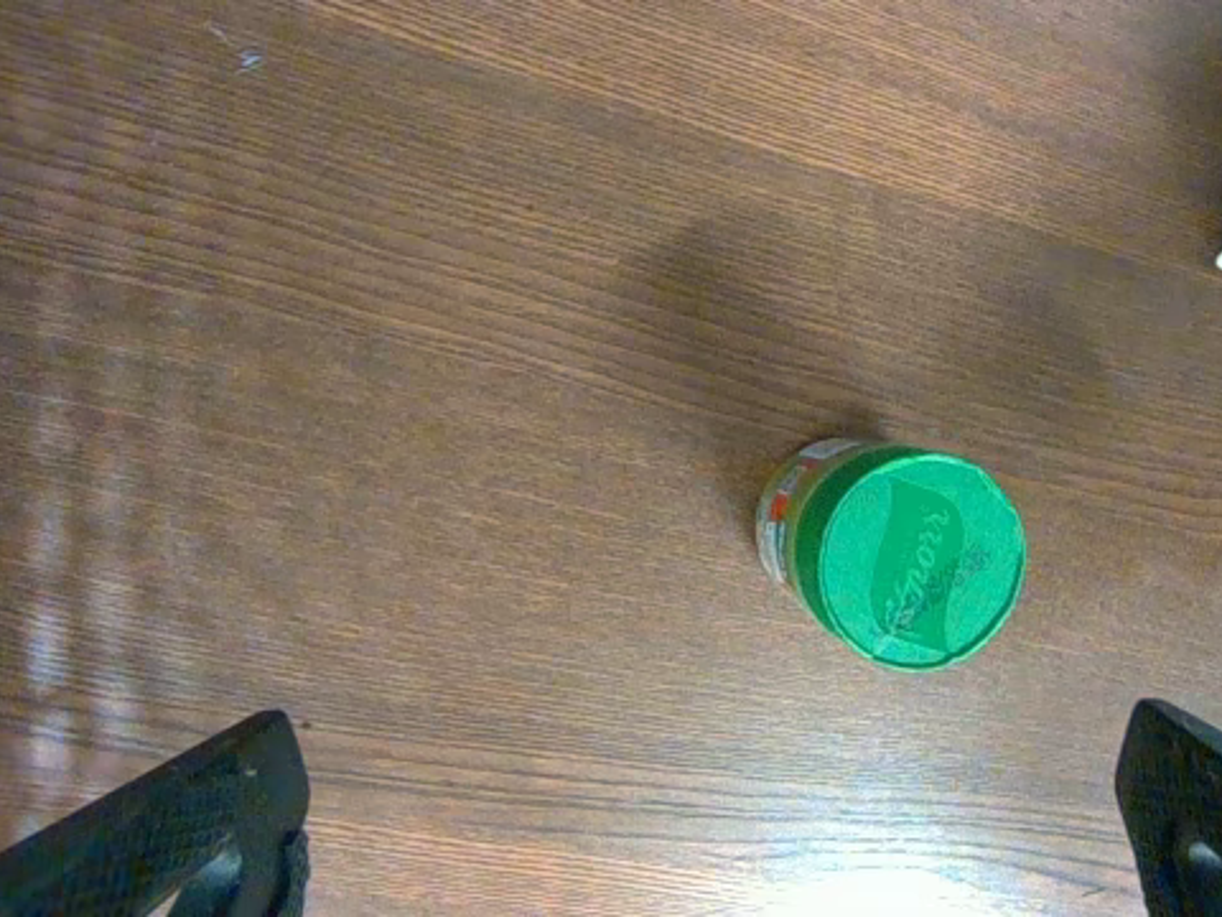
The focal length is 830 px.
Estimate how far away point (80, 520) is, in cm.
27.9
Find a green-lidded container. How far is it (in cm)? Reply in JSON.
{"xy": [887, 523], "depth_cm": 24.1}
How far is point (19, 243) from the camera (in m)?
0.270
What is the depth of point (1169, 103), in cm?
34.0
